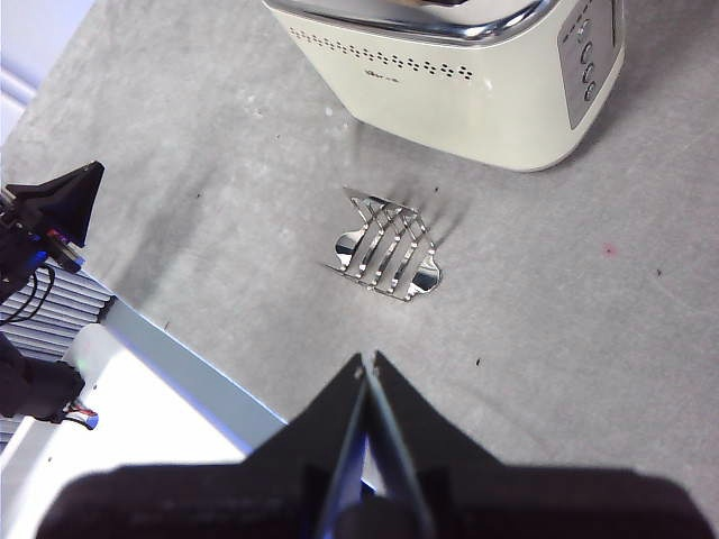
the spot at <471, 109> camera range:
36.1 cm
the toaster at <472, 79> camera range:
32.5 cm
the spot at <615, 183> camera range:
40.7 cm
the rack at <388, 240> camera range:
47.9 cm
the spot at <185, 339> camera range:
54.6 cm
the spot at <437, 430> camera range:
8.9 cm
